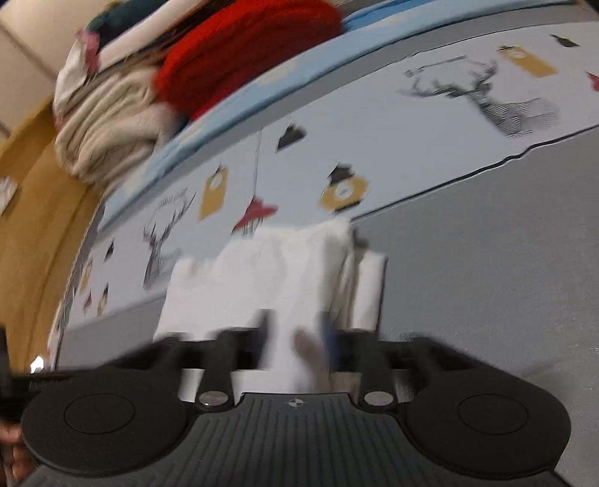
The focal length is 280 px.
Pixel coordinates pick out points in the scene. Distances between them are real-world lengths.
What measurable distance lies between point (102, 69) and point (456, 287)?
1.16 metres

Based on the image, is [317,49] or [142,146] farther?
[142,146]

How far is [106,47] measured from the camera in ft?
2.09

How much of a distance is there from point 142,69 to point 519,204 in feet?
3.40

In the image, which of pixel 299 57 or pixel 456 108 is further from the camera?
pixel 299 57

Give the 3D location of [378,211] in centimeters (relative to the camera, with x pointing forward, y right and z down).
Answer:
(28.5, 8.6, -4.2)

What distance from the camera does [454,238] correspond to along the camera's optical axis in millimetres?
224

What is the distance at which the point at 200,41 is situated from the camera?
1.853 ft

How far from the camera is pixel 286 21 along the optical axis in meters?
0.55

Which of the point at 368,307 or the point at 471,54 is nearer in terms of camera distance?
the point at 368,307

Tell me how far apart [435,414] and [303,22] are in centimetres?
81.9

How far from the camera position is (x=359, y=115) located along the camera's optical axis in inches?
15.19

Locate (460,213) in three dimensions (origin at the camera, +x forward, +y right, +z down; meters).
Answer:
(0.231, 0.154, -0.036)

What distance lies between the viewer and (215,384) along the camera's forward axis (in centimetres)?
6.3

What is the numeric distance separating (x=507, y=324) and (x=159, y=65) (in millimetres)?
1084

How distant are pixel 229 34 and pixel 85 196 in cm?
94.7

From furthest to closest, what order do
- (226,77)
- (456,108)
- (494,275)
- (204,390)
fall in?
(226,77) > (456,108) > (494,275) > (204,390)

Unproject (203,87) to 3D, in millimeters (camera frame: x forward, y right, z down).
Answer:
(707, -282, -493)

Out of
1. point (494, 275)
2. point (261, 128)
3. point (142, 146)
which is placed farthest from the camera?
point (142, 146)

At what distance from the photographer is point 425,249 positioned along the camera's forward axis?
0.23 m

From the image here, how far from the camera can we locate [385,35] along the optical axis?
0.47 m

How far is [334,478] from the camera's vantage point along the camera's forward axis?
0.04 m

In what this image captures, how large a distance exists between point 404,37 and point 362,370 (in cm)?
66.0
